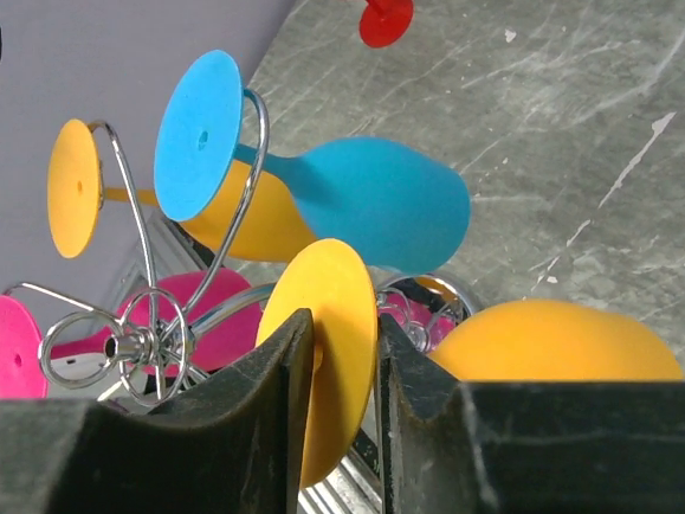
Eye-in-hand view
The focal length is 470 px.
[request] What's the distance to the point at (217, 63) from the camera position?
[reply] 19.9 cm
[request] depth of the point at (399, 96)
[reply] 54.7 cm
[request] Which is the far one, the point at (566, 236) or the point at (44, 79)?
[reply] The point at (44, 79)
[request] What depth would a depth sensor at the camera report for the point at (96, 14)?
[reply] 55.8 cm
